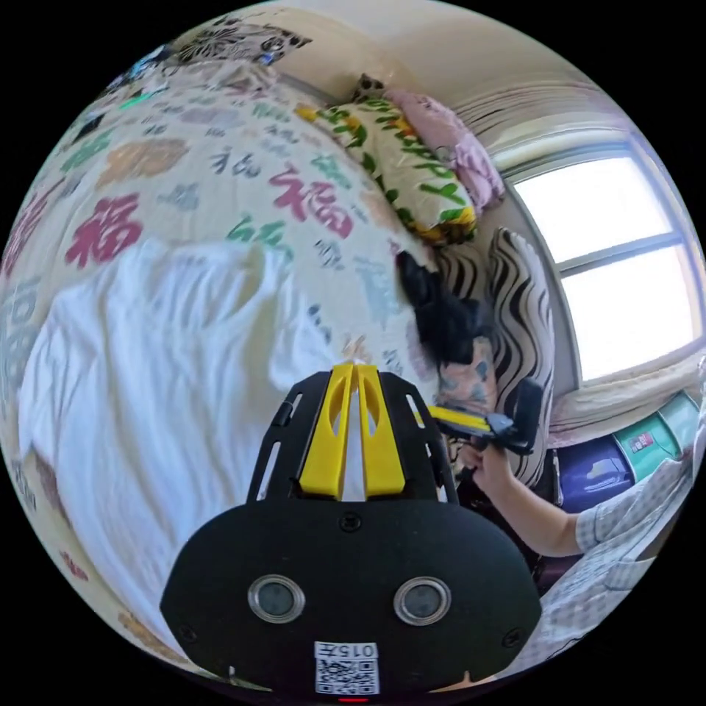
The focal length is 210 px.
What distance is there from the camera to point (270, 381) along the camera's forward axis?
0.786 ft

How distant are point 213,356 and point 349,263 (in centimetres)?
30.6

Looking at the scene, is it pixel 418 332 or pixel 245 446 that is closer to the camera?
pixel 245 446

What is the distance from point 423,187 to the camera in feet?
1.871

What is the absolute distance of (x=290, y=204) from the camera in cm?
31.2

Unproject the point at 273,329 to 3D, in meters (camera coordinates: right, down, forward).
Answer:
(-0.107, -0.042, 0.254)

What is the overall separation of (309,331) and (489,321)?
707mm

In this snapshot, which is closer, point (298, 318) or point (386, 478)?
point (386, 478)

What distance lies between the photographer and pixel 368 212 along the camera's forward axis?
1.661 feet

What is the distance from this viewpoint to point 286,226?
11.68 inches

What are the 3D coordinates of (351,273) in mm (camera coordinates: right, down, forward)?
(-10, -173, 385)

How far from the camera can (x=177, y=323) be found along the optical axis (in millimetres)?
173

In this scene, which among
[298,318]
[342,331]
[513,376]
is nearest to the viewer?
[298,318]

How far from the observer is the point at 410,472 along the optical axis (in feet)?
0.210

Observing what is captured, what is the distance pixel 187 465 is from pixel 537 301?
972 millimetres

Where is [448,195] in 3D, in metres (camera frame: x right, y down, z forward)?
(0.343, -0.619, 0.574)

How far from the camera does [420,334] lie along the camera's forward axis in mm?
535

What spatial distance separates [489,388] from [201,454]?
69.2cm

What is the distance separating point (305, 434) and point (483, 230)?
3.925 ft

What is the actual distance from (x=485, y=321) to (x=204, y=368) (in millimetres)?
858

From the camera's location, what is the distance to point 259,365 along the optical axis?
0.234 m

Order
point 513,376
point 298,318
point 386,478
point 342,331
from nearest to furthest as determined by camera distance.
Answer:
point 386,478 → point 298,318 → point 342,331 → point 513,376

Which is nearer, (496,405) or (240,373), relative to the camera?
(240,373)
